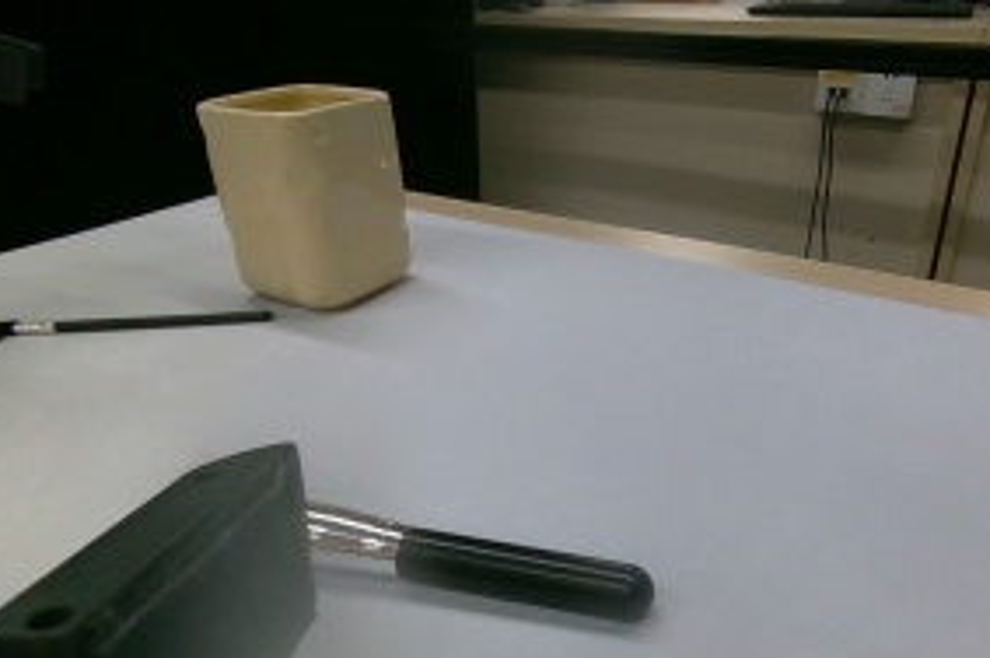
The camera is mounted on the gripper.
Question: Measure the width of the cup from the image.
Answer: 96 millimeters

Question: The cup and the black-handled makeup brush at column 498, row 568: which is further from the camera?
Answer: The cup

